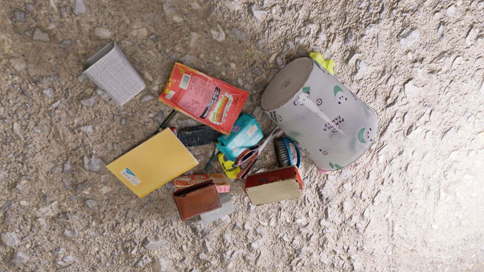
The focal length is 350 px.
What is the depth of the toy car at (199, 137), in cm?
96.2
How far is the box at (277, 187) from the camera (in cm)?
105.0
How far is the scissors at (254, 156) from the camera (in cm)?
100.3
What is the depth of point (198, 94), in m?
0.848
